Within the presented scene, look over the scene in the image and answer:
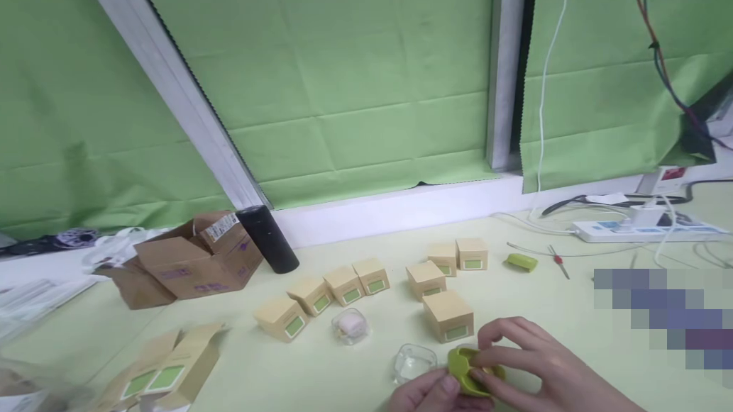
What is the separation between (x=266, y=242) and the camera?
0.519m

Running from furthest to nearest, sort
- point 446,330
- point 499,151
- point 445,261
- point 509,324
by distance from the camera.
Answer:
point 499,151, point 445,261, point 446,330, point 509,324

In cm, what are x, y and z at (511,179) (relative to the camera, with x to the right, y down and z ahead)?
(41.5, -10.1, 64.6)

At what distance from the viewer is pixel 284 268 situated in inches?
22.15

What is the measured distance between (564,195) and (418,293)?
61.4 centimetres

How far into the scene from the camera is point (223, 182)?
0.625m

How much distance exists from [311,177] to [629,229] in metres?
0.768

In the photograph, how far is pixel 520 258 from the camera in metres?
0.423

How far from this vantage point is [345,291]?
408 mm

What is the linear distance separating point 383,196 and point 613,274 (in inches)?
19.86

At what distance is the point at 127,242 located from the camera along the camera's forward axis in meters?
0.526

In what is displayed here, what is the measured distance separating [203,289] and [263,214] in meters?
0.271

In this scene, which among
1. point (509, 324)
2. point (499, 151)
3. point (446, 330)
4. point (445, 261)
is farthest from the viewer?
point (499, 151)

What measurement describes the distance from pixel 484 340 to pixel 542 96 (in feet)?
2.166

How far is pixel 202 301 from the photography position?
0.508 metres

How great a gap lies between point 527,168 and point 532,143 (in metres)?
0.085

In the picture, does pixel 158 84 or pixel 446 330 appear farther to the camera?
pixel 158 84

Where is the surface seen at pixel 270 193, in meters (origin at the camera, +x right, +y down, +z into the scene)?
(-0.298, -0.049, 0.712)

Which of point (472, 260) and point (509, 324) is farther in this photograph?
point (472, 260)

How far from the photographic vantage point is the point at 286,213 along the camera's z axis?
2.149 feet

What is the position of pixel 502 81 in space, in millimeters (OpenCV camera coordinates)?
(331, -402, 556)

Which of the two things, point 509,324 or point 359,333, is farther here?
point 359,333

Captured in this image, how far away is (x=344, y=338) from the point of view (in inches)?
13.24
